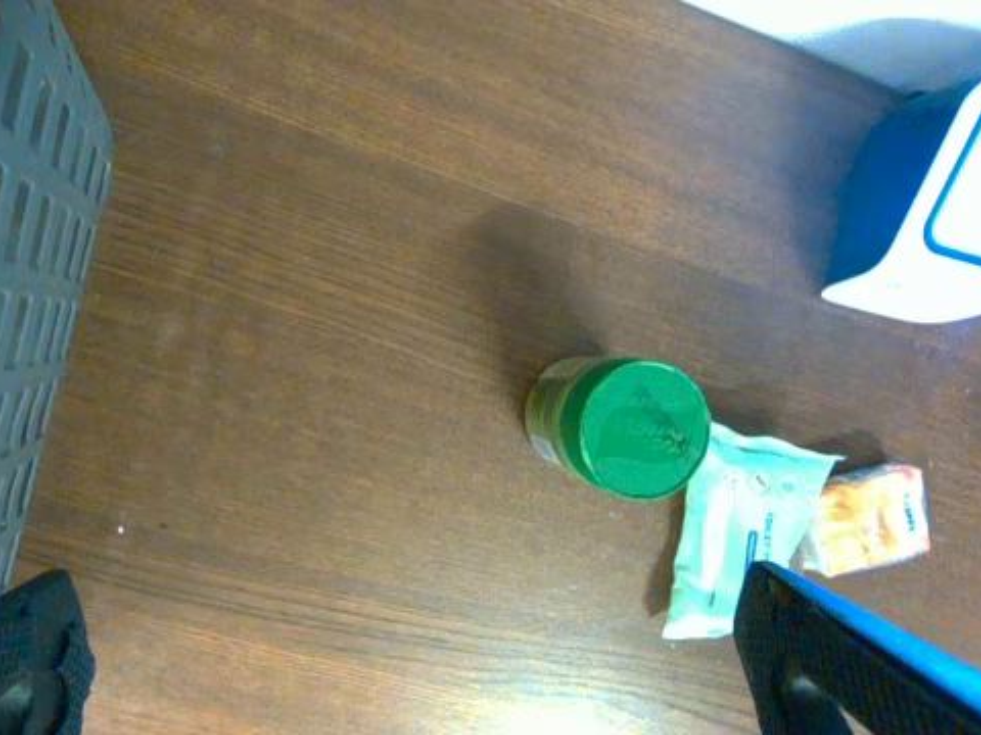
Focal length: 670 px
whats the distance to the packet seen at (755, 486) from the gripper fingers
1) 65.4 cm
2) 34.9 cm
2) 34.9 cm

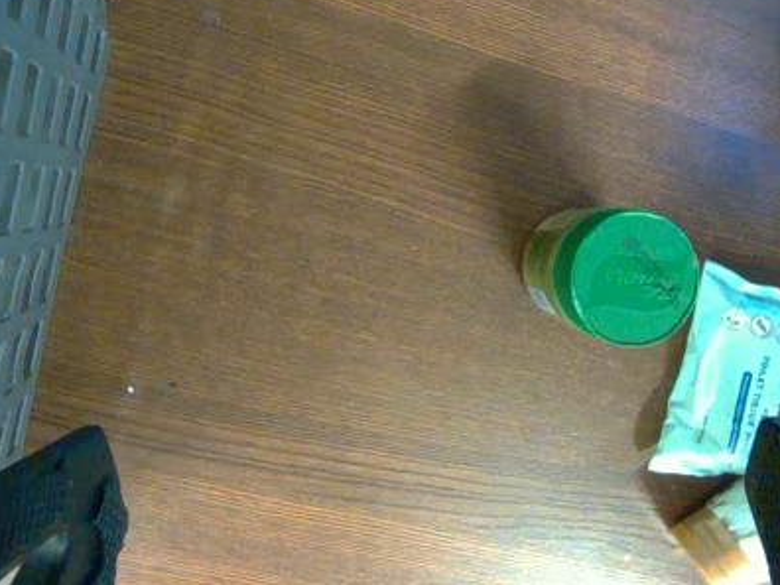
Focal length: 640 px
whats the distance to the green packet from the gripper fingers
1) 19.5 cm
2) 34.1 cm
2) 34.1 cm

